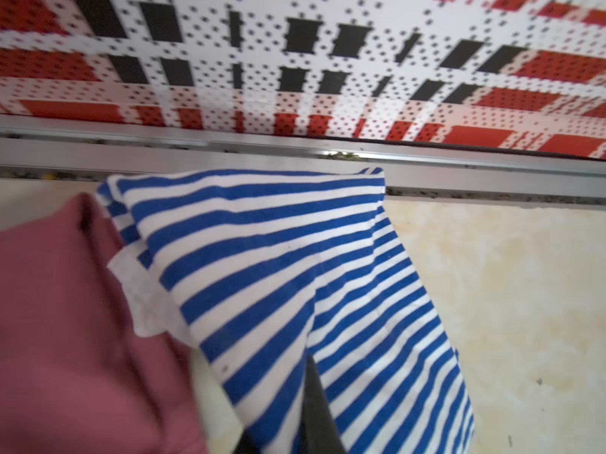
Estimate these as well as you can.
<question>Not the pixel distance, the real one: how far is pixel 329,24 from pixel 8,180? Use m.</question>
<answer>Best guess: 0.222 m.</answer>
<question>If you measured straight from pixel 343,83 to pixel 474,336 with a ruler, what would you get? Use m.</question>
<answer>Looks like 0.203 m.</answer>
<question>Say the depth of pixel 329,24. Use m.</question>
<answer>0.147 m from the camera.</answer>
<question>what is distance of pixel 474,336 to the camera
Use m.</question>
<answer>Maybe 0.203 m.</answer>
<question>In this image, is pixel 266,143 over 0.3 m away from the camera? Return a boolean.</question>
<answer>false</answer>
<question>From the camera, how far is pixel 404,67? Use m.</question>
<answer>About 0.180 m.</answer>
